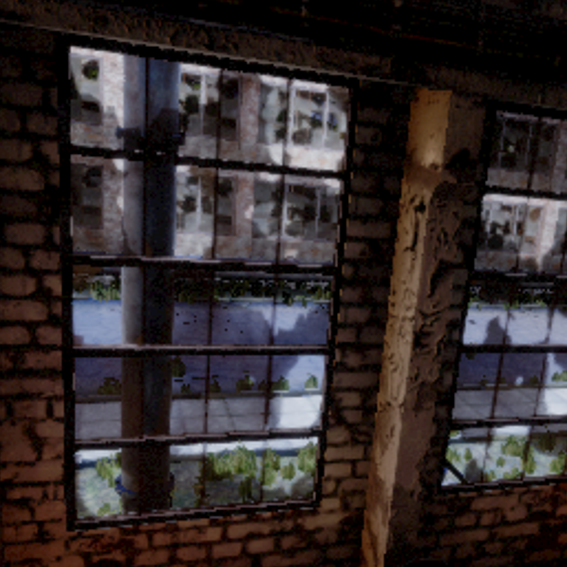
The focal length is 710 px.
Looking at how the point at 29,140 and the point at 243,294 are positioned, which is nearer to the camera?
the point at 29,140

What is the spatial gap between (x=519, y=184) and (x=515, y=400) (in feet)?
48.0

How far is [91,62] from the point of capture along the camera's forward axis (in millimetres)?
35203

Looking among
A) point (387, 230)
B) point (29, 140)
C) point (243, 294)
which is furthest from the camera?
point (243, 294)

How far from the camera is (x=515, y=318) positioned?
86.9ft

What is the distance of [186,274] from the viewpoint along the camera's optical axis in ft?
83.7

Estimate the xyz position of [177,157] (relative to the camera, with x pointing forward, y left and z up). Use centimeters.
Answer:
(755, 99, 123)

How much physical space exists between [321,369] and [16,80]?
13.3 metres

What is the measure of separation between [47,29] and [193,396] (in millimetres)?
11194

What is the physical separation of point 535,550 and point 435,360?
422 cm

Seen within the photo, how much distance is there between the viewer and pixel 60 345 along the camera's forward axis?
7.72m

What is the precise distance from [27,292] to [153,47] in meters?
2.67

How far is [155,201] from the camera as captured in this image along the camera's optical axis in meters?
8.55

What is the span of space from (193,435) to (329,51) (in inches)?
175

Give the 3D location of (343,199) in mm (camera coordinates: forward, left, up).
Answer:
(7991, -709, 917)

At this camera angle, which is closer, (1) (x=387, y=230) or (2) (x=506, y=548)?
(1) (x=387, y=230)

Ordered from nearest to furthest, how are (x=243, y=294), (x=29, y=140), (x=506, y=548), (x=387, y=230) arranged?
1. (x=29, y=140)
2. (x=387, y=230)
3. (x=506, y=548)
4. (x=243, y=294)

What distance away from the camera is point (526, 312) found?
27350 mm

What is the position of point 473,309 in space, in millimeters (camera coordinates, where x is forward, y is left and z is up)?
(27392, -7644, -1075)

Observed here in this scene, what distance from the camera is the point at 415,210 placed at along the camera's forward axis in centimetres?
765

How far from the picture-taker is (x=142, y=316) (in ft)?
29.0

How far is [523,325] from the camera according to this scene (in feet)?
83.9

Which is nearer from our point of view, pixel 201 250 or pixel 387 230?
pixel 387 230
